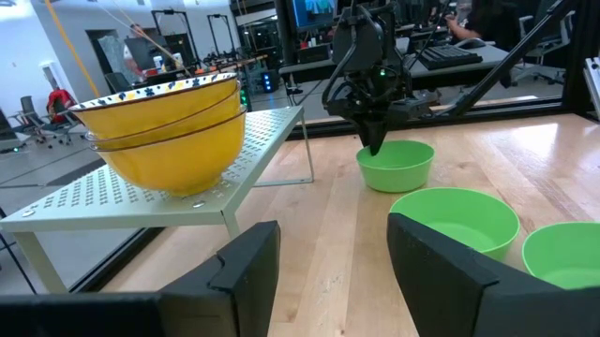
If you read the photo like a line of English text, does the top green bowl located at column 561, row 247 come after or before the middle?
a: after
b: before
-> a
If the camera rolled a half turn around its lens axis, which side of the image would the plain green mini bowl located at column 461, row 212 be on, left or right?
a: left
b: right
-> a
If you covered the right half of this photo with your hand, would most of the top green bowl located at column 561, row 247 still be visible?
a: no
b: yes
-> a
